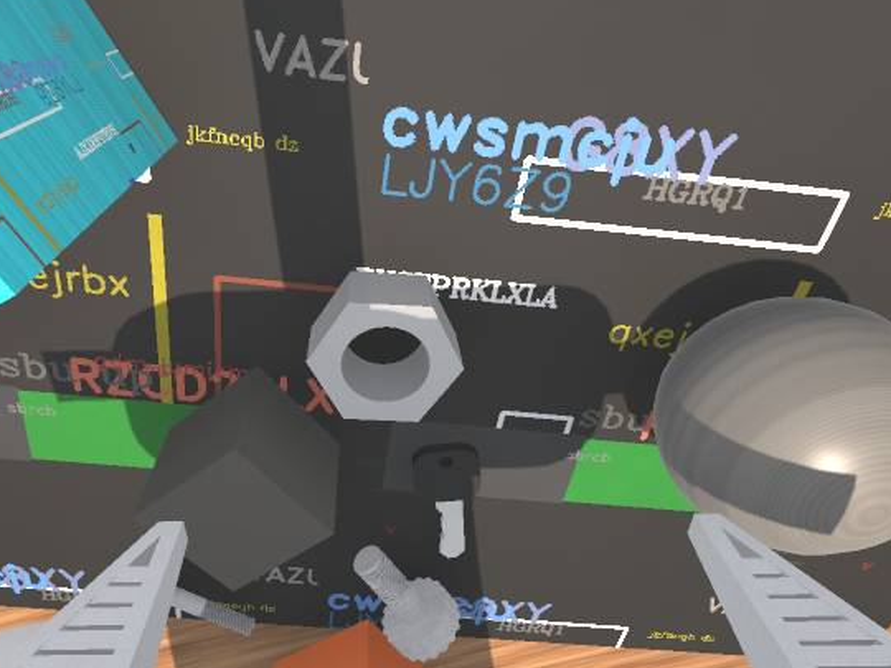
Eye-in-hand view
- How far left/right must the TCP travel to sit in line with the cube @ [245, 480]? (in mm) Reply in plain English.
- The left-right offset of the cube @ [245, 480] with respect to the end effector is 40 millimeters left.
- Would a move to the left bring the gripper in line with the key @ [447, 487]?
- nope
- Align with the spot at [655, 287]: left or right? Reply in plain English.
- Compared with the jaws, the spot at [655, 287] is off to the right.
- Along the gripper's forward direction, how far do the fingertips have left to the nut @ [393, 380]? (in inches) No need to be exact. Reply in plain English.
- Ignoring sideways offset, the nut @ [393, 380] is ahead of the fingertips along the gripper's axis by 2 inches.
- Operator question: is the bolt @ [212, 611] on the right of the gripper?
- nope
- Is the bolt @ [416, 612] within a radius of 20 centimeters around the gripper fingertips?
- yep
